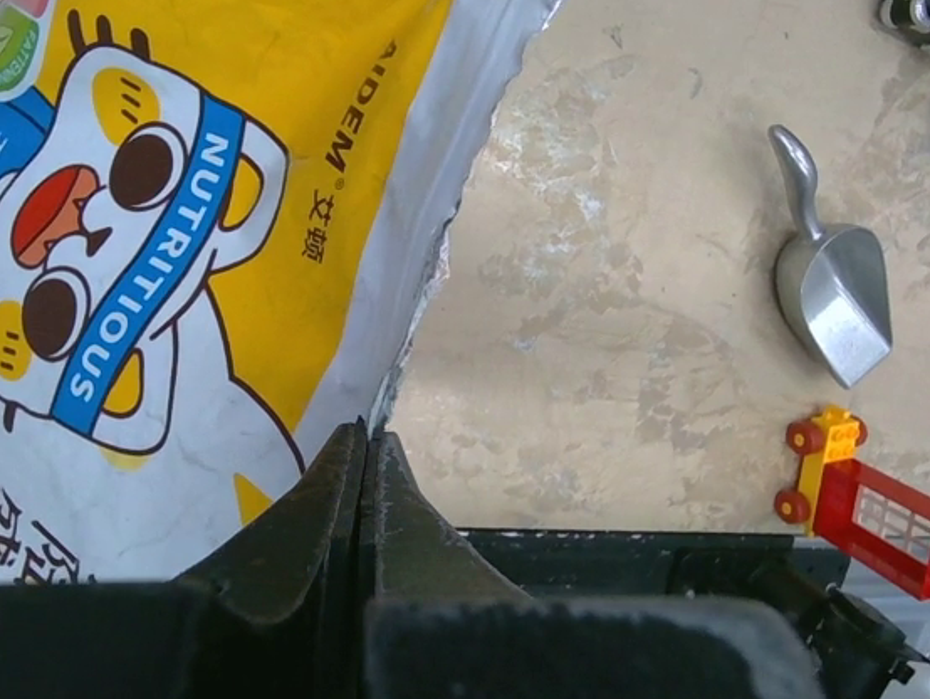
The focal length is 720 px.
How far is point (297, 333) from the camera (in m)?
0.172
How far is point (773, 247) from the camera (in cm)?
54.1
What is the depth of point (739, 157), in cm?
50.9
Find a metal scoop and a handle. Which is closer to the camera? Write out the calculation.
Metal scoop: at (833, 296), depth ≈ 52.8 cm
Handle: at (798, 170), depth ≈ 47.1 cm
Depths: 47.1 < 52.8
Closer to the camera: handle
